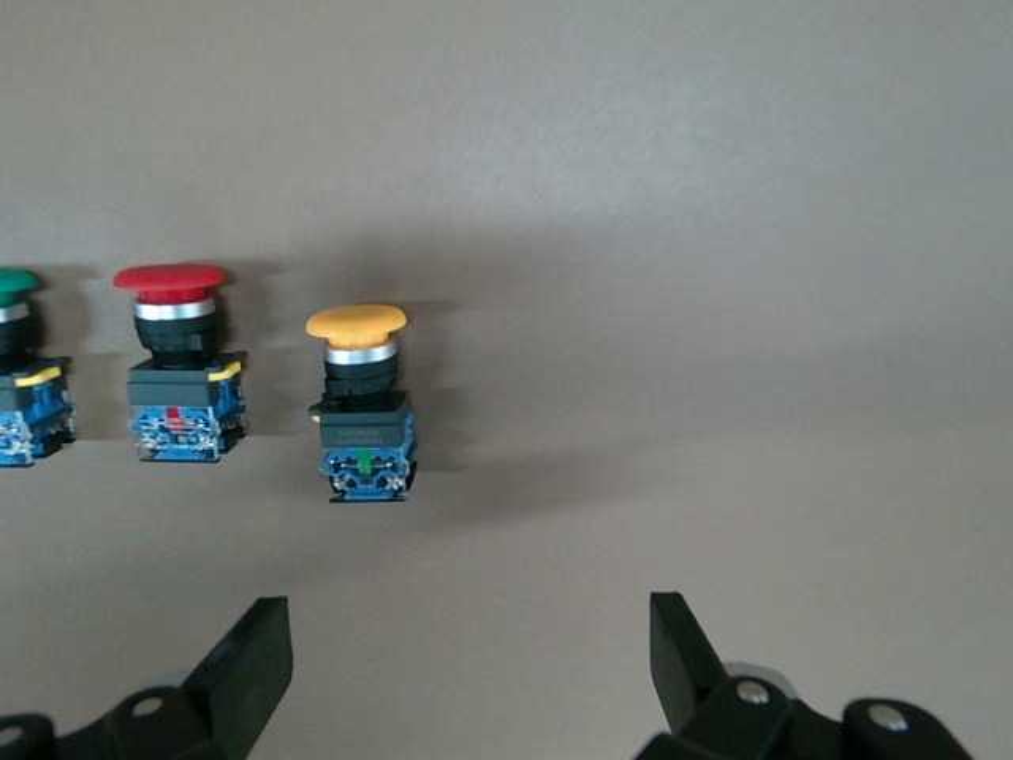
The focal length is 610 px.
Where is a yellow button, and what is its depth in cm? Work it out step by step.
Pixel: (364, 325)
Edge pixels: (306, 326), (401, 326)
Span in pixels = 401 - 306 = 95 px
Actual span ≈ 3.7 cm
Distance from the camera = focal length × actual span / span in pixels = 610 × 3.7 / 95 = 23.8 cm
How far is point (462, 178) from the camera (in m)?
0.250
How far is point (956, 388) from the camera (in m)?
0.274
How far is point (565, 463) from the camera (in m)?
0.283
